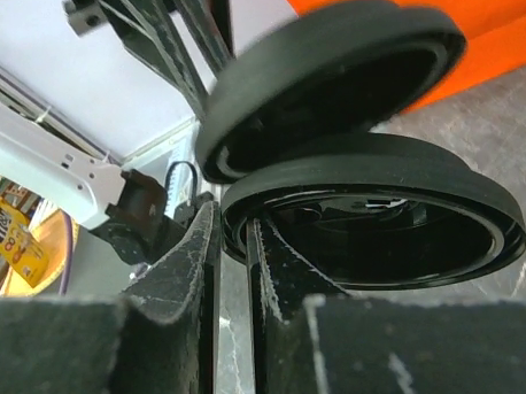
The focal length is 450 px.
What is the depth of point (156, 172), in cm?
79.6
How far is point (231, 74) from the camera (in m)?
0.119
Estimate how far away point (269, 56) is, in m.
0.111
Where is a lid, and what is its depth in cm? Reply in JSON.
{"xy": [354, 61], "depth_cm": 10.4}
